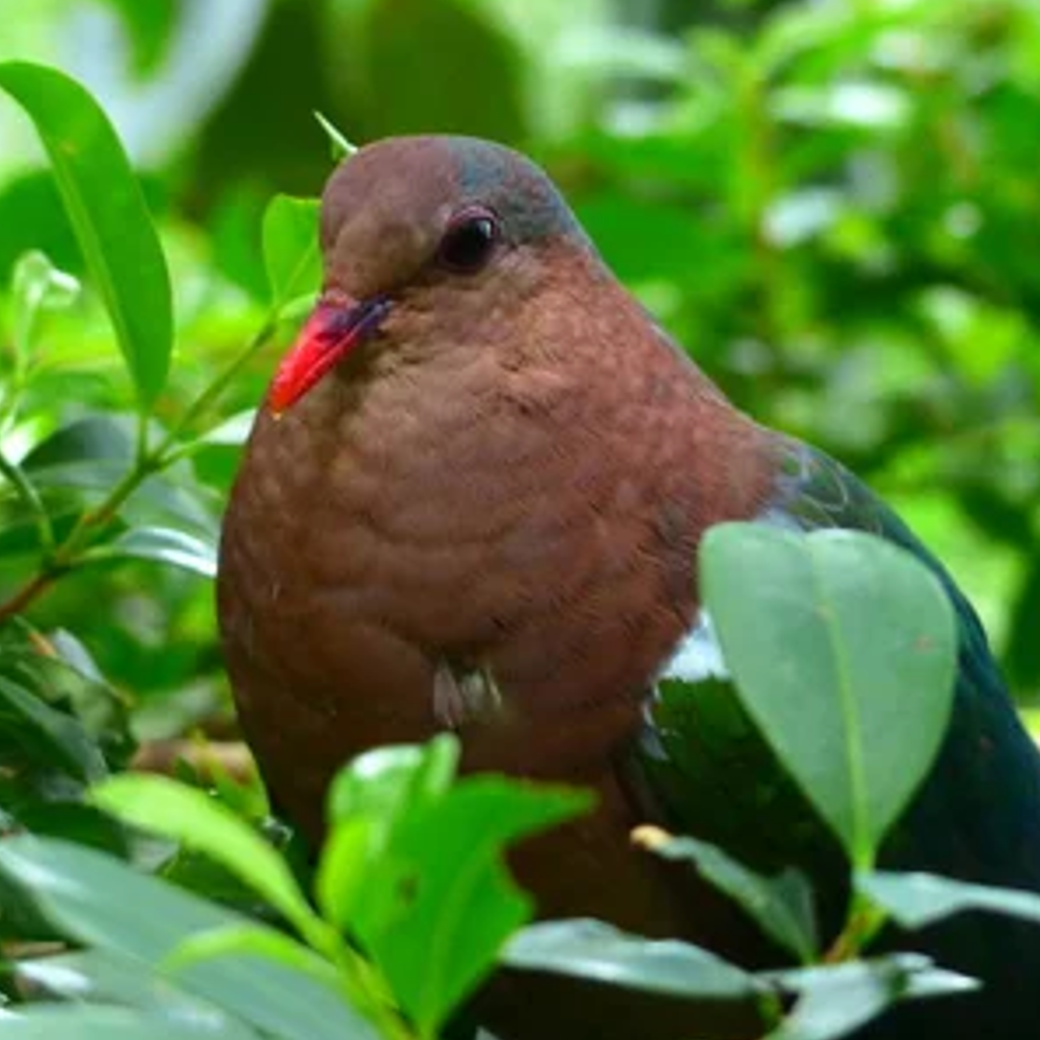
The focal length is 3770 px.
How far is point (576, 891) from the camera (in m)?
0.640
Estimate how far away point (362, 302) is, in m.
0.665
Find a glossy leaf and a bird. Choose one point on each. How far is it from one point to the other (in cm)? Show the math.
Glossy leaf: at (103, 215), depth ≈ 59.2 cm
Bird: at (576, 614), depth ≈ 63.9 cm
Gap across the image ≈ 9.8 cm
Depth gap = 63.9 − 59.2 = 4.7 cm
Total distance = √(gap across the image² + depth gap²) = √(9.8² + 4.7²) = 10.9 cm
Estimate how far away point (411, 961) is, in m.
0.455
